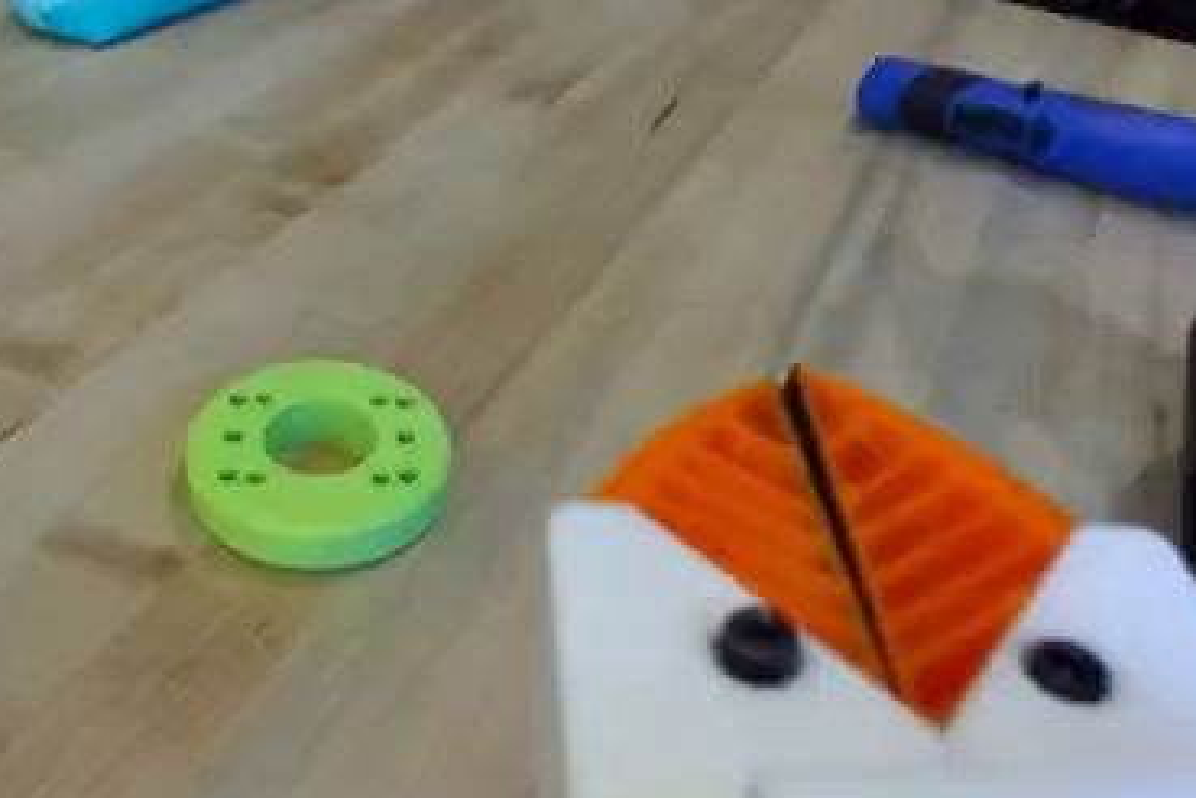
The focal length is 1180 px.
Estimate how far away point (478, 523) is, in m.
0.40
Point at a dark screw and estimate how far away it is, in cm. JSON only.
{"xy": [753, 640], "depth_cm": 11.0}
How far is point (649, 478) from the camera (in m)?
0.15
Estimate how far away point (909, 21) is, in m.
0.82
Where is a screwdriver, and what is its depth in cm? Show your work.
Position in the image: (1158, 157)
Endpoints: (1052, 174), (1068, 94)
Apparent size = √((1068 − 1052)² + (174 − 94)²) = 82 px
True size ≈ 4.2 cm
Distance = focal length × true size ÷ apparent size = 1180 × 4.2 ÷ 82 = 60.4 cm
